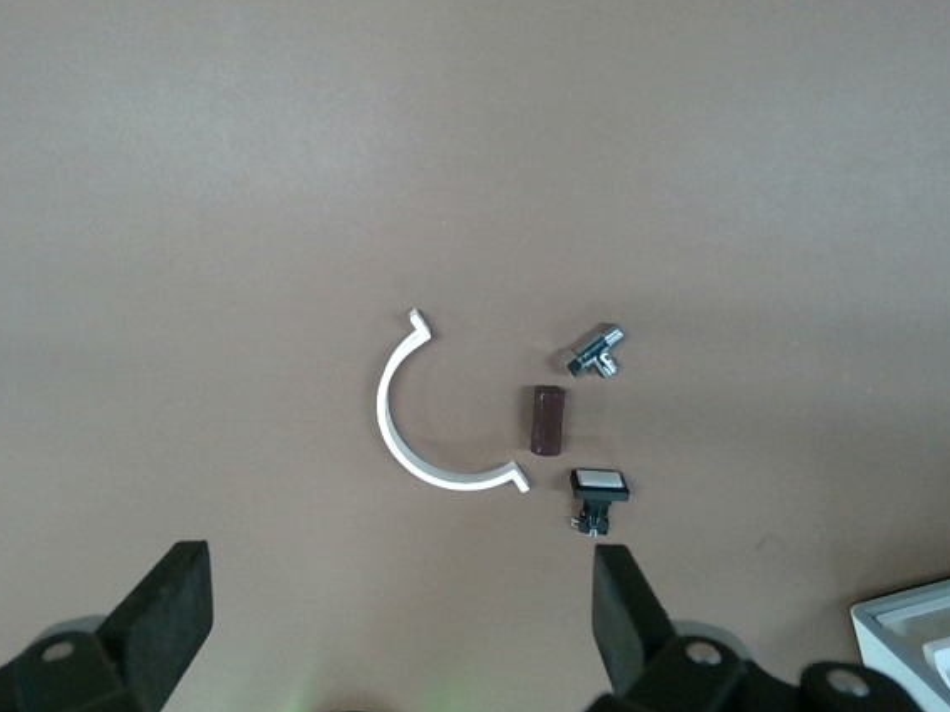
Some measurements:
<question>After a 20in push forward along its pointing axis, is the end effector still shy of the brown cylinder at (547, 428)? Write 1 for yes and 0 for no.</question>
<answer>0</answer>
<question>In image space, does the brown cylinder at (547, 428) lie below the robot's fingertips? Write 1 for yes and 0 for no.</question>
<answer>0.</answer>
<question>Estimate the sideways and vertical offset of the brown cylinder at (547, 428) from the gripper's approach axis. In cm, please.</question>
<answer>Right 10.5cm and down 6.0cm.</answer>
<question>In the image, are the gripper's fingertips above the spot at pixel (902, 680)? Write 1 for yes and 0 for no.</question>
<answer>1.</answer>
